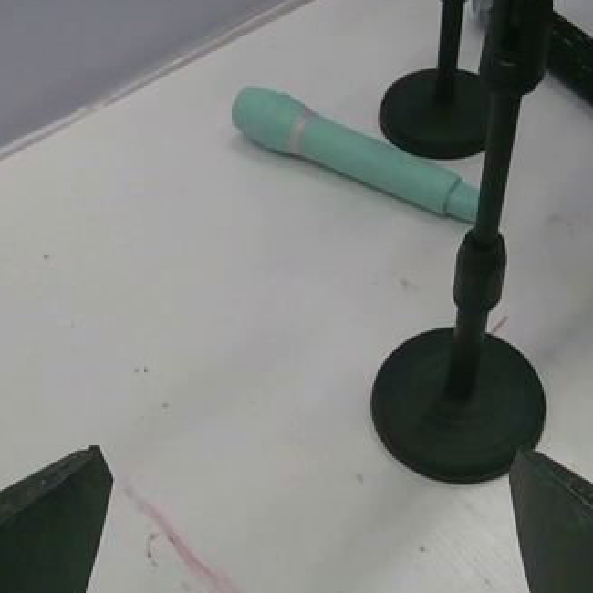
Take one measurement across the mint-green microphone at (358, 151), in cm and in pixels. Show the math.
Physical span: about 3.5 cm
Endpoints: (347, 176), (366, 135)
Apparent span = sqrt((366 - 347)^2 + (176 - 135)^2) = 45 px
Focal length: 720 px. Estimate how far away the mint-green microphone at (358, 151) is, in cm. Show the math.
Distance = focal length * physical span / apparent span = 720 * 3.5 / 45 = 56.0 cm
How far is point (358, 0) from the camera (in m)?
0.736
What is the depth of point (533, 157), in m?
0.589
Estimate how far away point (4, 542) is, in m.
0.105
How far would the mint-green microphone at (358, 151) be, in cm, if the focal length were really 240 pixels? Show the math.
Distance = focal length * physical span / apparent span = 240 * 3.5 / 45 = 18.7 cm
